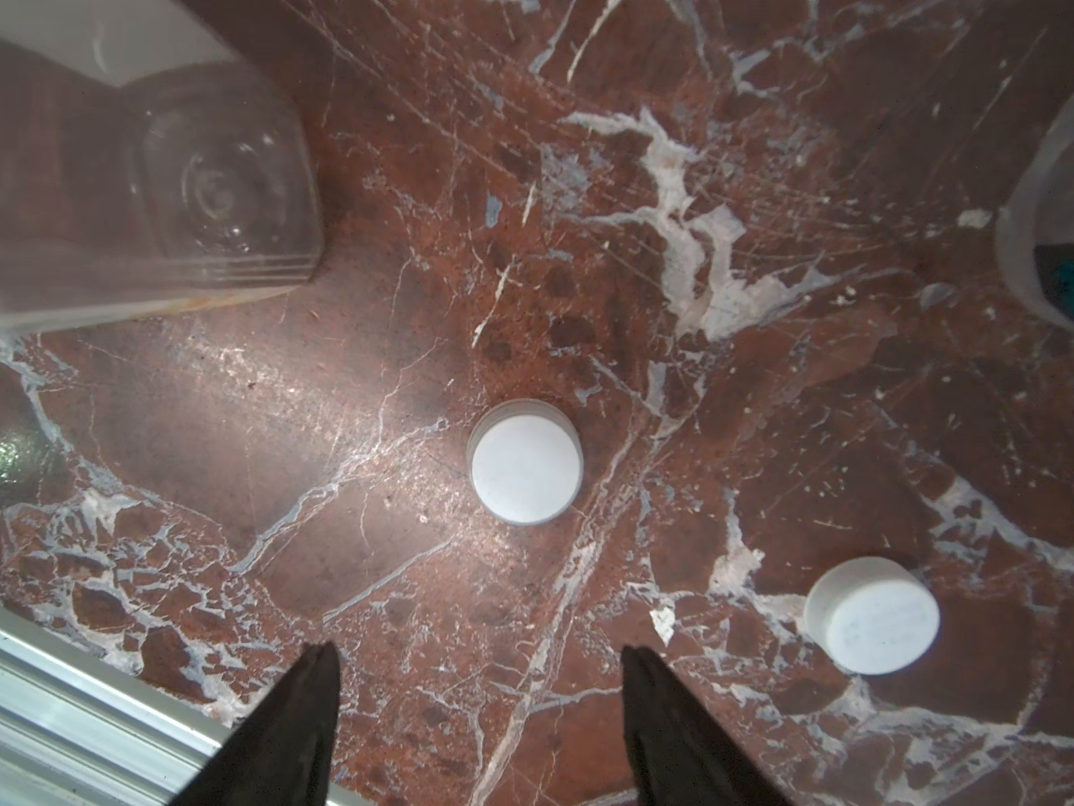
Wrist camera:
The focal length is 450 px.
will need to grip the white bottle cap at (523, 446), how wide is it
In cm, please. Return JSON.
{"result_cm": 3.9}
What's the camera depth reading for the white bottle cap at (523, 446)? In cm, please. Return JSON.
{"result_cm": 15.3}
